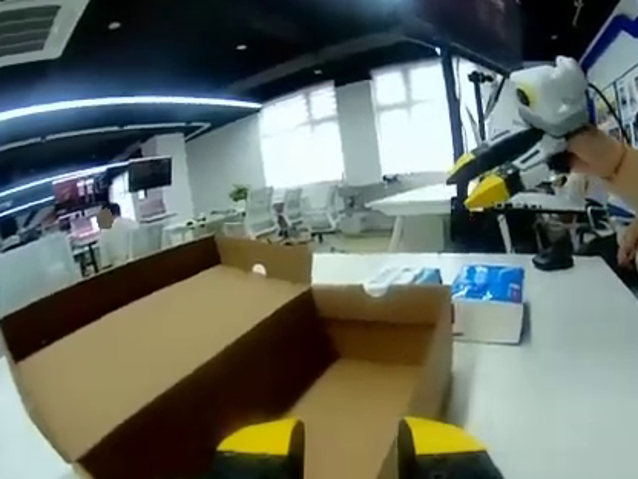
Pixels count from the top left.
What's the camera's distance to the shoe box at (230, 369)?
23 centimetres.
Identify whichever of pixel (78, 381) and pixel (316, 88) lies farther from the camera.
Pixel (316, 88).
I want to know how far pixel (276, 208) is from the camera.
429 centimetres.
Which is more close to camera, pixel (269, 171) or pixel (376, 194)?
Pixel (376, 194).
